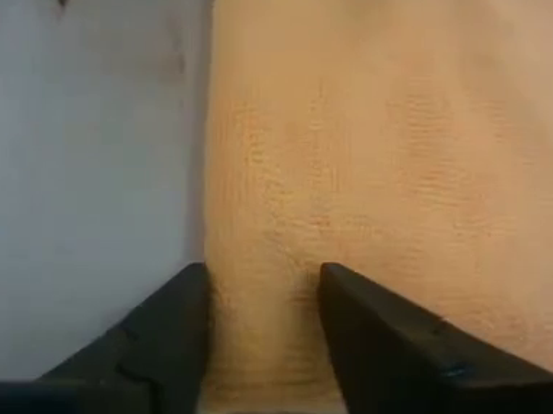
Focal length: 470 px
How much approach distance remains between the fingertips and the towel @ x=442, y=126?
~3.3 centimeters
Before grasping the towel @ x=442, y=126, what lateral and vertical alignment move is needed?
right: 5.1 centimeters, up: 2.9 centimeters
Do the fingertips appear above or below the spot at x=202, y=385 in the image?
above
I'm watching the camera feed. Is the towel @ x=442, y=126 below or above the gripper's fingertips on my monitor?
above
